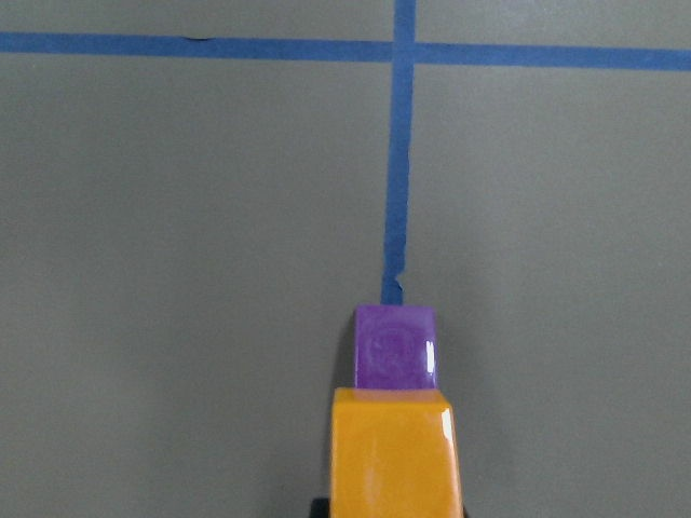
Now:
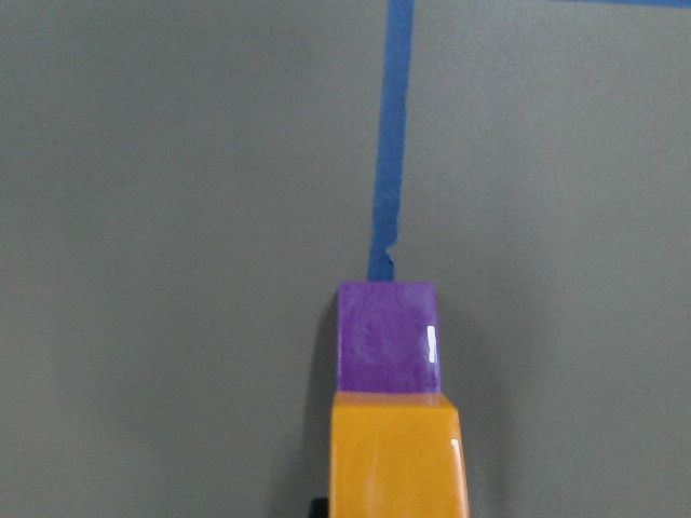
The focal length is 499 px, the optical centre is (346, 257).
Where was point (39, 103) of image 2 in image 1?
[105, 163]
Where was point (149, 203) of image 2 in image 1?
[198, 244]
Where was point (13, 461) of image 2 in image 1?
[89, 462]
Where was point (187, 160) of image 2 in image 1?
[228, 207]
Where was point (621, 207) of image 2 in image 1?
[592, 238]
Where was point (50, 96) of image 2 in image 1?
[114, 157]
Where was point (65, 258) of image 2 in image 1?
[129, 291]
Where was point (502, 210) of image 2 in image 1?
[492, 243]
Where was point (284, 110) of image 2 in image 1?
[308, 164]
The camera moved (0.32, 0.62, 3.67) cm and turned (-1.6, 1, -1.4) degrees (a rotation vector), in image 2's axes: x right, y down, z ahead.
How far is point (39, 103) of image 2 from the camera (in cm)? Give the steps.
Match in image 1: (105, 163)
Lens distortion: small
With the camera's turn undone = (105, 163) rotated by (1.6, -1, 1.4) degrees = (95, 142)
Shift in x = 95 − 39 = 56 px
Pixels from centre = 95 − 346 = -251 px
Depth = (focal length × move right − pixels from centre × move ahead) ÷ shift = (499 × 0.32 − (-251) × 3.67) ÷ 56 = (159.68 − (-921.17)) ÷ 56 = 1080.85 ÷ 56 = 19.3 cm
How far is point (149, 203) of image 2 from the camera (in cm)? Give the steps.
Match in image 1: (198, 244)
Lens distortion: small
With the camera's turn undone = (198, 244) rotated by (1.6, -1, 1.4) degrees = (189, 226)
Shift in x = 189 − 149 = 40 px
Pixels from centre = 189 − 346 = -157 px
Depth = (focal length × move right − pixels from centre × move ahead) ÷ shift = (499 × 0.32 − (-157) × 3.67) ÷ 40 = (159.68 − (-576.19)) ÷ 40 = 735.87 ÷ 40 = 18.4 cm
